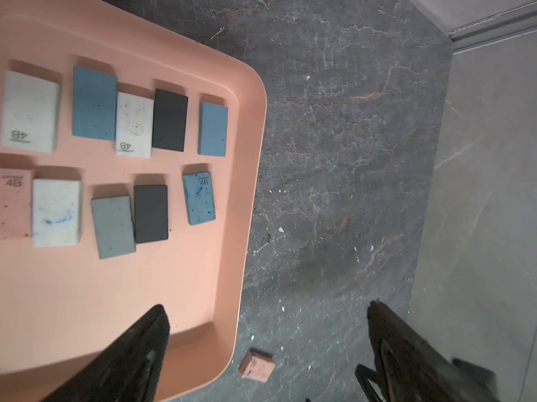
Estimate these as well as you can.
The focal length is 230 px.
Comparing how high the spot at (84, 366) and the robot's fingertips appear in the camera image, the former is lower.
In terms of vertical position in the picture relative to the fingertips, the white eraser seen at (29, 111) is further up.
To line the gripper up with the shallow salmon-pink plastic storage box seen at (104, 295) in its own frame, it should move 13.5 centimeters left and 6.6 centimeters down.
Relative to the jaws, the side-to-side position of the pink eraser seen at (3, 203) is 16.6 centimeters left.
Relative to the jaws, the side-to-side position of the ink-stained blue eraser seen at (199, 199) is 6.3 centimeters left.
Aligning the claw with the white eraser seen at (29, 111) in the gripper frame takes 15.0 centimeters left and 6.7 centimeters up.
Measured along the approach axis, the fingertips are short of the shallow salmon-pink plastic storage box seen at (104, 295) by 6.7 centimeters.
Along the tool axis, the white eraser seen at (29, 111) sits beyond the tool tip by 8.5 centimeters.
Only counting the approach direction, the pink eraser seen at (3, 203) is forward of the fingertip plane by 6.0 centimeters.
